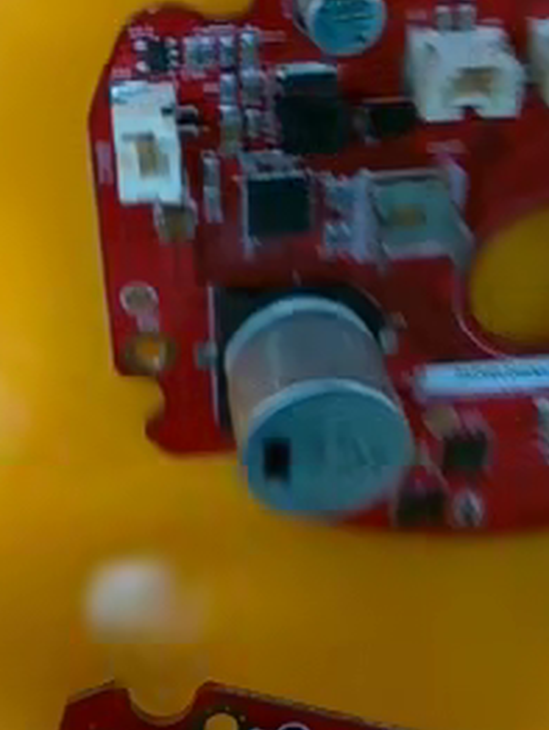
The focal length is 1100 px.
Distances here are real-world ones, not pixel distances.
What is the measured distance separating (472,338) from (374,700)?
0.184 feet

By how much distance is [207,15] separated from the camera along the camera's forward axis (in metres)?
0.093

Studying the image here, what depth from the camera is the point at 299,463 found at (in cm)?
10.2

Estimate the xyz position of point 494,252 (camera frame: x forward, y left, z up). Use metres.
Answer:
(0.114, -0.022, 0.012)

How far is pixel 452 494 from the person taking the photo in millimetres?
131

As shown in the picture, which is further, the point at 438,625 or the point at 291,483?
the point at 438,625

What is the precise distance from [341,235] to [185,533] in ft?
0.143

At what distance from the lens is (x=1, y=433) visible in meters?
0.121

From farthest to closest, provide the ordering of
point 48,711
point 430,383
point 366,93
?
point 48,711 > point 430,383 > point 366,93

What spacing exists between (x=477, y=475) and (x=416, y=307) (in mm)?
25

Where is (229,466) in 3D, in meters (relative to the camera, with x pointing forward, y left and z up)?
(0.127, 0.005, -0.011)

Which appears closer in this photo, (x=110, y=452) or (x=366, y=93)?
(x=366, y=93)

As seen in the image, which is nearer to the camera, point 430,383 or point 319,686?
point 430,383

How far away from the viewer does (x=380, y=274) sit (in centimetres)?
11.0

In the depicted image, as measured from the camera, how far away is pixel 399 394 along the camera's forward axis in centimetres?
12.1

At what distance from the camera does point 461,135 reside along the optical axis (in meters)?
0.102

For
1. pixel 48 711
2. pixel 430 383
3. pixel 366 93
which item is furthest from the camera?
pixel 48 711

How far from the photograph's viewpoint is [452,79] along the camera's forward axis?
0.093 m

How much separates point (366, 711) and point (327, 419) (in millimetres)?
63

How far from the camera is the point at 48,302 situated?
0.113m

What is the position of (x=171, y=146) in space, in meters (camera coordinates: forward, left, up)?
(0.092, 0.009, 0.019)

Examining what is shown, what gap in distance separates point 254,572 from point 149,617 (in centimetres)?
1.4

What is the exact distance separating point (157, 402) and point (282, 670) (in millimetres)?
43
